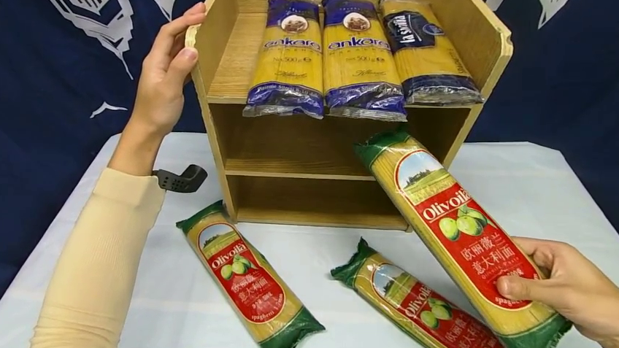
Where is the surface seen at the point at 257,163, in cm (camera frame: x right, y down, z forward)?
(-7.8, -1.8, 51.7)

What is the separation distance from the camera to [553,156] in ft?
2.564

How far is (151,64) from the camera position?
0.344 metres

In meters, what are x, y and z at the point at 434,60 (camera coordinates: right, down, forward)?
(0.141, -0.143, 0.395)

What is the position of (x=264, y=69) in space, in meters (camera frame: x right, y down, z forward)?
(-0.051, -0.132, 0.384)

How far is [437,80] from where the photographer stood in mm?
366

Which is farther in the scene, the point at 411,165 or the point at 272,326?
the point at 272,326

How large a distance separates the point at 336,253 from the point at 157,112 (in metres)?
0.392

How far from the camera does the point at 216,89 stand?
0.397m

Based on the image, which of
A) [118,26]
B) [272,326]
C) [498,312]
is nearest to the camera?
[498,312]

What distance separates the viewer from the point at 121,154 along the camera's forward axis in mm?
352

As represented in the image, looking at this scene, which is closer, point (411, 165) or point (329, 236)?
point (411, 165)

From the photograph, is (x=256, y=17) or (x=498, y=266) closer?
(x=498, y=266)

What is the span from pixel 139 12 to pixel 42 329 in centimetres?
49.9

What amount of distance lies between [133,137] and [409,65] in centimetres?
31.7

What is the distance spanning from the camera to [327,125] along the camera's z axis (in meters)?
0.593

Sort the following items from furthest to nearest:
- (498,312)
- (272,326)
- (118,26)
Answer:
(118,26)
(272,326)
(498,312)

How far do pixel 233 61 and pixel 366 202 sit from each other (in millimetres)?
373

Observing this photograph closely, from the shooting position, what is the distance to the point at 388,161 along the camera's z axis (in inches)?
16.13

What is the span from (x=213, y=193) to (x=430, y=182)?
42.3 centimetres

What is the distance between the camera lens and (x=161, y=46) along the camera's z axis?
0.340 metres

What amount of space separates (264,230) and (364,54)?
1.238ft

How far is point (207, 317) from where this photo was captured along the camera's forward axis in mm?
523
